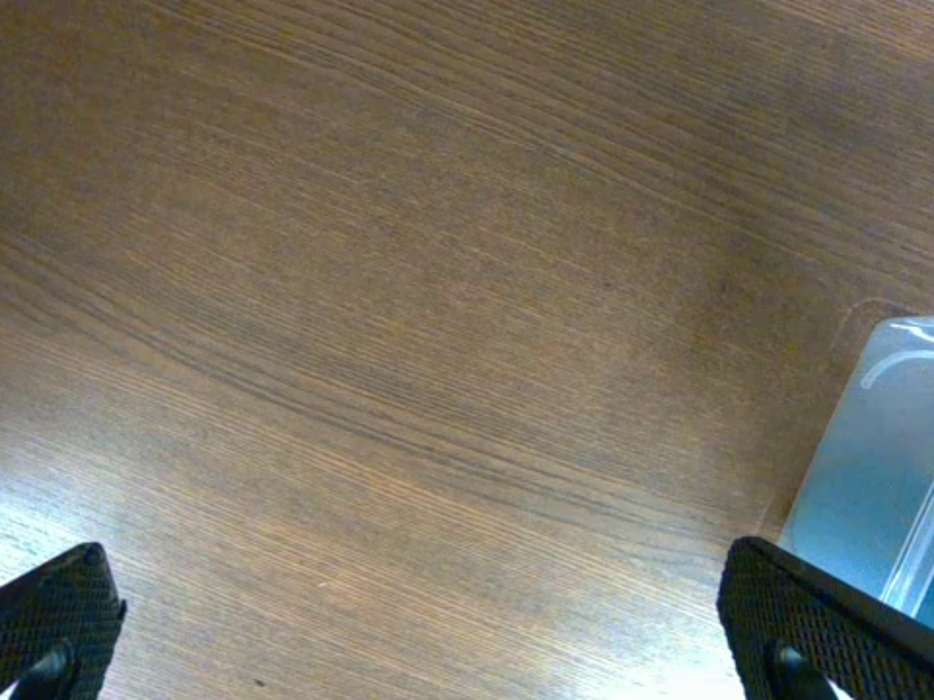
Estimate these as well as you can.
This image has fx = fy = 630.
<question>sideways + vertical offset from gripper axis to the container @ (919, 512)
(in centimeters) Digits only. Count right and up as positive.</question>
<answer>[16.8, -7.0]</answer>
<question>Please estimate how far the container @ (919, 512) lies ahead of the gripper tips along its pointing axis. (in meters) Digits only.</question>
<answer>0.095</answer>
